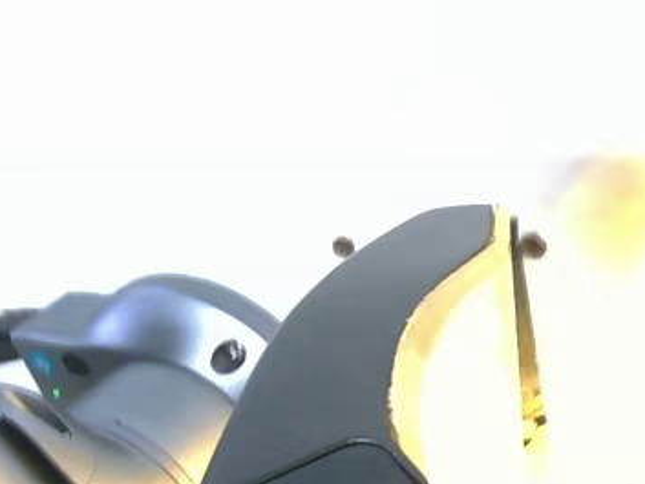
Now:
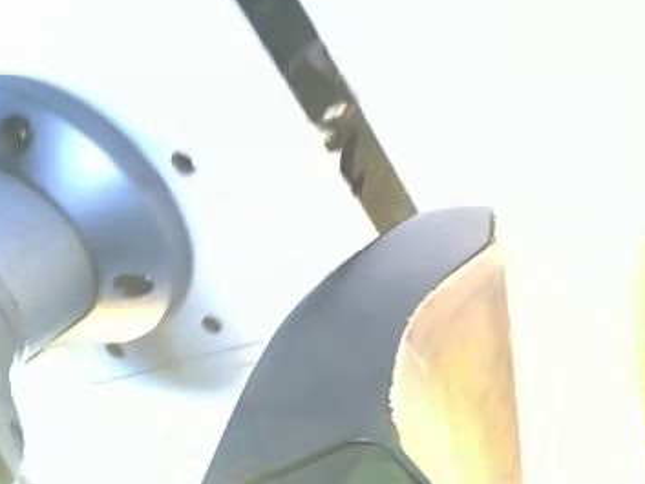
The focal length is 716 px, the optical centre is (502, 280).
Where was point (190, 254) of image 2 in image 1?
hidden
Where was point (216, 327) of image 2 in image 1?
out of view
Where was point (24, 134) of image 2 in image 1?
[236, 356]
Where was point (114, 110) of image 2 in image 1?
hidden
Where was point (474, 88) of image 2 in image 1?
[641, 457]
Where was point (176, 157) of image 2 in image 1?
hidden
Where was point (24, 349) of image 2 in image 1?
out of view
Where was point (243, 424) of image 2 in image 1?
on the gripper
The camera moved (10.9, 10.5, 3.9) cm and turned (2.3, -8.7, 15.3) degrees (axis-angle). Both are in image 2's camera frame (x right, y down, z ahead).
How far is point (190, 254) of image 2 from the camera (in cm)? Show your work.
Same point in image 1: hidden, so can't triangulate
Estimated depth ≈ 25.7 cm
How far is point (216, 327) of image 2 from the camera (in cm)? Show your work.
Same point in image 1: out of view, so can't triangulate
Estimated depth ≈ 27.7 cm
